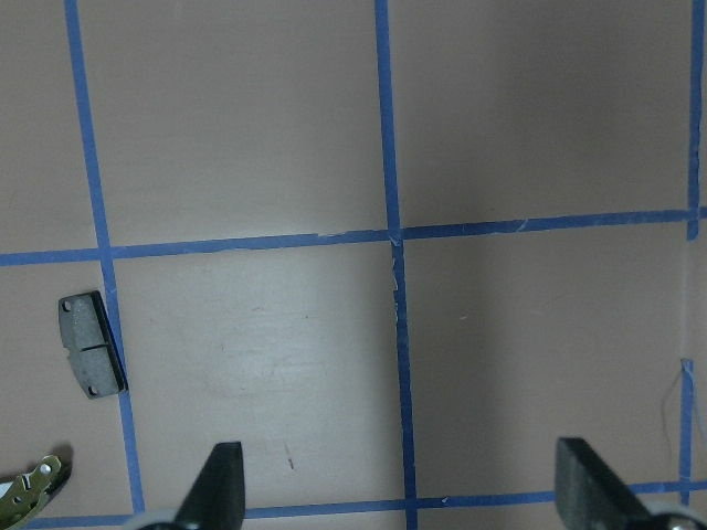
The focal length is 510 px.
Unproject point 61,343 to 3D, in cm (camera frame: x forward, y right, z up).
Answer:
(43.4, -25.0, -6.5)

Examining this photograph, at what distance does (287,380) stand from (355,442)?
0.08 metres

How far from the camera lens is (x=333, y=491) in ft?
1.48

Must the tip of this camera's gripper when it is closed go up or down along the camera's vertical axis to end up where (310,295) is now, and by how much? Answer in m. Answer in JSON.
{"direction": "up", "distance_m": 0.034}

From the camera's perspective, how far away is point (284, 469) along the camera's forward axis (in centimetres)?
44.9

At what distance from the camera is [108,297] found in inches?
16.86

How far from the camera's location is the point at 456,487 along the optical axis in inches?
17.73

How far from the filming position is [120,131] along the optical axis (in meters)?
0.41

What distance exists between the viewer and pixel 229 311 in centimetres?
43.0

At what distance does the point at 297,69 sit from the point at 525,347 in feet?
0.96

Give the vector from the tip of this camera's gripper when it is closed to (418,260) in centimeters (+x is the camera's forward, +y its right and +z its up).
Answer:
(26.2, 3.8, 6.3)

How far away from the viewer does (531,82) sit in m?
0.40

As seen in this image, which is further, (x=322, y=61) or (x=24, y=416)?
(x=24, y=416)

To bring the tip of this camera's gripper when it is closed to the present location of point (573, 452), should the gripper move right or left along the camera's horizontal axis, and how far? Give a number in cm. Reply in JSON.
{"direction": "right", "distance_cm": 4.5}

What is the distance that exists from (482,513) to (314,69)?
15.93 inches

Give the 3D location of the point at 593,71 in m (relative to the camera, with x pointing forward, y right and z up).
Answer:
(0.401, 0.186, 0.154)

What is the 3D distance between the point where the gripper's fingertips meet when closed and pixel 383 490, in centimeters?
32.3

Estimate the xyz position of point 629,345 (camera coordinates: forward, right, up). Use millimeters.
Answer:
(431, 230, -66)

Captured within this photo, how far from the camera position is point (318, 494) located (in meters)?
0.45

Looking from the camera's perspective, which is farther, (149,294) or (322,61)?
(149,294)

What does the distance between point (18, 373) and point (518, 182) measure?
45.1cm

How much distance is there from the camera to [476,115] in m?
0.41

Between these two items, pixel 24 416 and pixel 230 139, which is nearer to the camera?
pixel 230 139

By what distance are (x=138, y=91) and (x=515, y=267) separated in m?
0.34

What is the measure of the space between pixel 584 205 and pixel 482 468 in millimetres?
240
